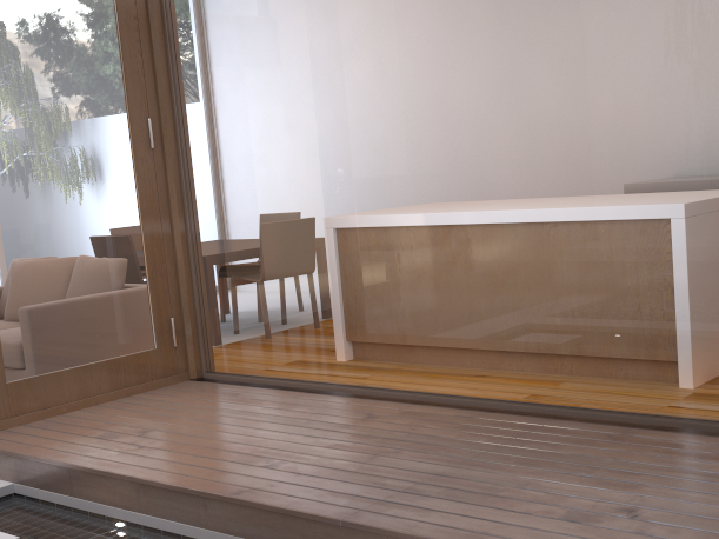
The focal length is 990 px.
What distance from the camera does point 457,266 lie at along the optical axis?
13.3ft

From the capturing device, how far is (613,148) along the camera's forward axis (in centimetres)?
344

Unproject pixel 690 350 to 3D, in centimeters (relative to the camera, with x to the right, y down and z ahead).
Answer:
(115, 28, 332)

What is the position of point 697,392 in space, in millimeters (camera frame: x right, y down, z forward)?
(1180, 436, 3316)

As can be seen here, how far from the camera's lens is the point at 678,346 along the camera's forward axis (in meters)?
3.35

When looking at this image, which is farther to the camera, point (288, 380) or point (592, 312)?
point (288, 380)

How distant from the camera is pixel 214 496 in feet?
11.3

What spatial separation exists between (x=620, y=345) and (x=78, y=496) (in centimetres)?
211

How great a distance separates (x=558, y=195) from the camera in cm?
365

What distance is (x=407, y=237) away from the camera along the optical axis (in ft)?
13.9

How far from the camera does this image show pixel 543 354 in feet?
12.5

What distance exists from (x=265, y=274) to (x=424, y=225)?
1077 mm

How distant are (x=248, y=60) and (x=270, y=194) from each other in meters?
0.63

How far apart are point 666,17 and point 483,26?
81 centimetres

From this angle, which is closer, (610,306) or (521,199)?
(610,306)

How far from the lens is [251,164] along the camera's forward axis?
4931 millimetres

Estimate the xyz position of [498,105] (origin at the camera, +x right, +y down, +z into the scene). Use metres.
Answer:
(0.52, -0.63, 3.80)

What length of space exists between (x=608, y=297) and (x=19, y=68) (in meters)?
2.87

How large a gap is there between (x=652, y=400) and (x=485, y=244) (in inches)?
37.0

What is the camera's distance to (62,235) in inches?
196

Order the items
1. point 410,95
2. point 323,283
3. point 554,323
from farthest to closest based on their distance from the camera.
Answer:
point 323,283
point 410,95
point 554,323

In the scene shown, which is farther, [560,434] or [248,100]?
[248,100]

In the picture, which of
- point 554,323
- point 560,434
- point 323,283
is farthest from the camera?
point 323,283
